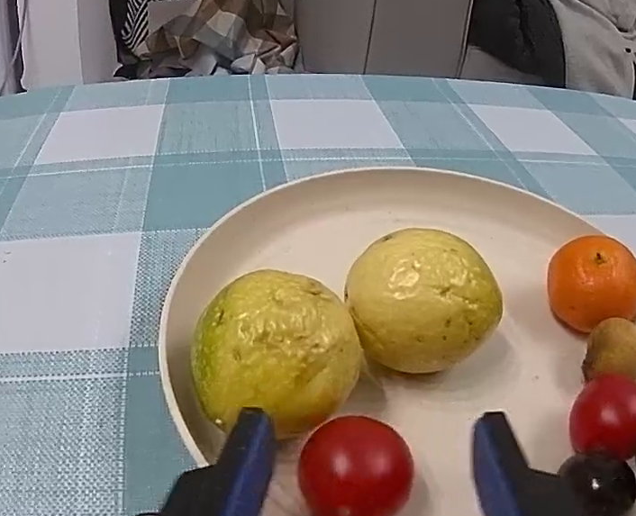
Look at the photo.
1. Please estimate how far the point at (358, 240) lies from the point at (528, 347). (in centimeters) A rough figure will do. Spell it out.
eight centimetres
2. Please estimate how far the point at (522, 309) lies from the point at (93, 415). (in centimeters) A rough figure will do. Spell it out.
seventeen centimetres
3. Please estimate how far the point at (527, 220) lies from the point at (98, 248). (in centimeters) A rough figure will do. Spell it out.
twenty centimetres
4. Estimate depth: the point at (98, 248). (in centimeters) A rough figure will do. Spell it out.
twenty-four centimetres
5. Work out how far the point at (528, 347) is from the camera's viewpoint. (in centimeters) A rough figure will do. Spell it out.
twenty centimetres
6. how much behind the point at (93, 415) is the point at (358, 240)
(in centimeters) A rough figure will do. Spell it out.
seven centimetres
